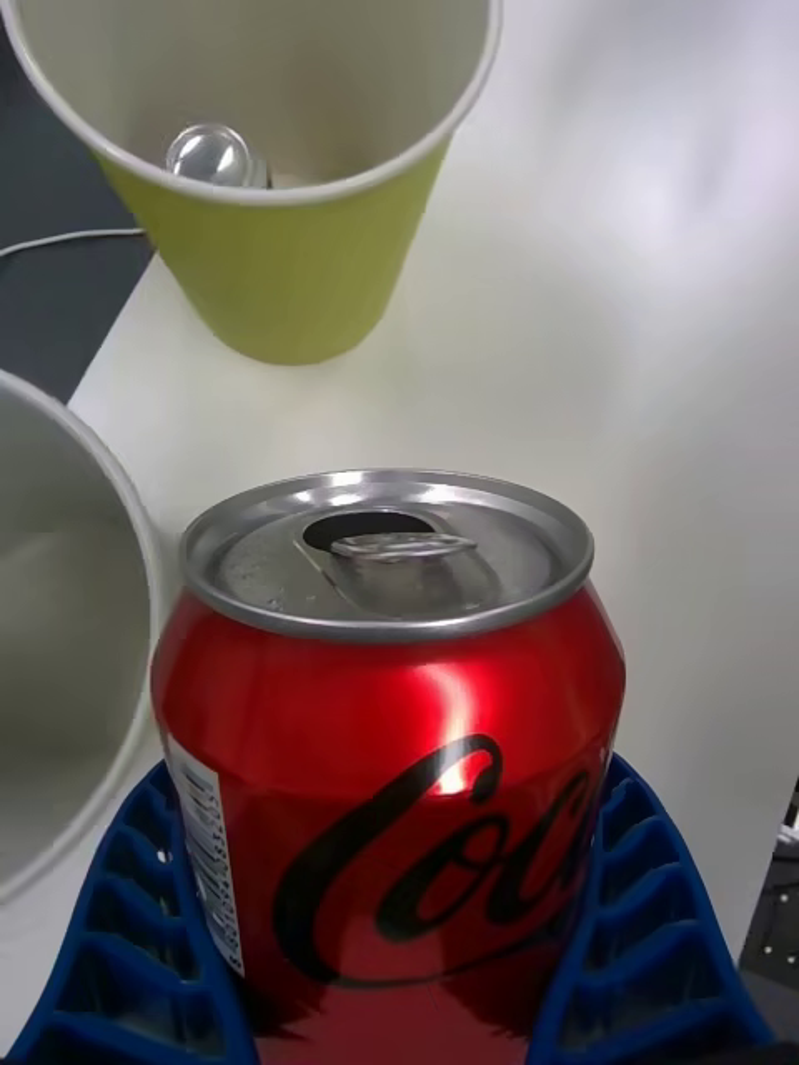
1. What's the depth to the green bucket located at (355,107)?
42.5 centimeters
